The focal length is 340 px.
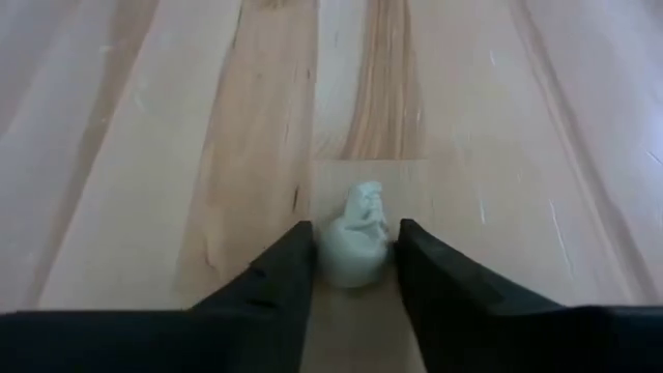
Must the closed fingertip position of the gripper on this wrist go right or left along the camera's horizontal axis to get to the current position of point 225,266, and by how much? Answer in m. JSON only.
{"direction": "left", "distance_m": 0.044}

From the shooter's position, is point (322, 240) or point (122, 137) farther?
point (122, 137)

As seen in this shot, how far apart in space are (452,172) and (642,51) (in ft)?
0.34

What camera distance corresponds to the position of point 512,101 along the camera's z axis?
0.432 ft

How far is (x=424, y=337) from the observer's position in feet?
0.28

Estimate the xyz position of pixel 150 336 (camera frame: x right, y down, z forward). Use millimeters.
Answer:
(-18, 15, 34)

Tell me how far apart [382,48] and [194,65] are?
0.279 feet

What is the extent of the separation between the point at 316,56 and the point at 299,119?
0.116 feet

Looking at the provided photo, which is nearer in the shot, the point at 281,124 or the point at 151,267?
the point at 151,267

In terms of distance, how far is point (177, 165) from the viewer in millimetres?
127

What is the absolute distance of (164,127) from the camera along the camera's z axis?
0.446 feet

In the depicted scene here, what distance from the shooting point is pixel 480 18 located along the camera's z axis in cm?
15.4

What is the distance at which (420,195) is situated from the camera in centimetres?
11.5

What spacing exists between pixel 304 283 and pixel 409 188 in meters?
0.05

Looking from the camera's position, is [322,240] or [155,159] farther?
[155,159]

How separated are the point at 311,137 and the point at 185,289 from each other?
2.68 inches

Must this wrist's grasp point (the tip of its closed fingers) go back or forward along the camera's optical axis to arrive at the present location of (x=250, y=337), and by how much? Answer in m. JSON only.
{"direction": "back", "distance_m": 0.067}

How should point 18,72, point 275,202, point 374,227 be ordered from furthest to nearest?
point 18,72 > point 275,202 > point 374,227

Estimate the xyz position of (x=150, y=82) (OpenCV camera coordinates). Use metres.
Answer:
(-0.079, -0.045, 0.148)

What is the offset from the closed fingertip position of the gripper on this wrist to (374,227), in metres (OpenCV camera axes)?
(0.002, -0.006, -0.013)

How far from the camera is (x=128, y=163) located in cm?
12.9

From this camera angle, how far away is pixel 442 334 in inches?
2.93

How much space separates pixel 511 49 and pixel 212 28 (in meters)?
0.14

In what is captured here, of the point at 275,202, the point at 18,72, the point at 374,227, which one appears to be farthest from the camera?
the point at 18,72

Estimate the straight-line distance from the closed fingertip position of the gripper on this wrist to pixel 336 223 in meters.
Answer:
0.02

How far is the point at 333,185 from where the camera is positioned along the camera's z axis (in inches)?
4.68

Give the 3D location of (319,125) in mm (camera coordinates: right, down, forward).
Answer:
(-4, -23, 131)
